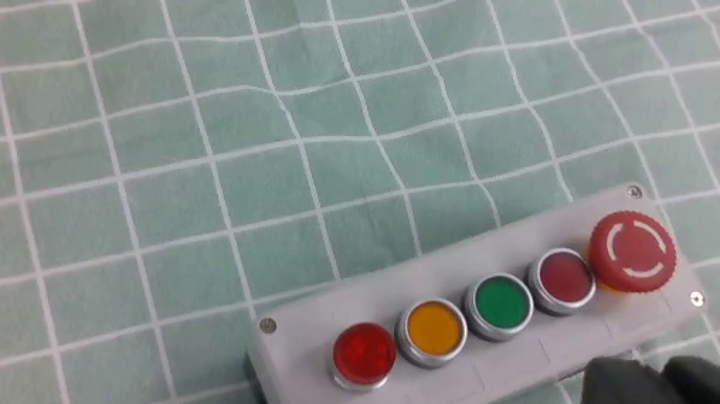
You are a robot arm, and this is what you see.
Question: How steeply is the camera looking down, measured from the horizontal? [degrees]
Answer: 63

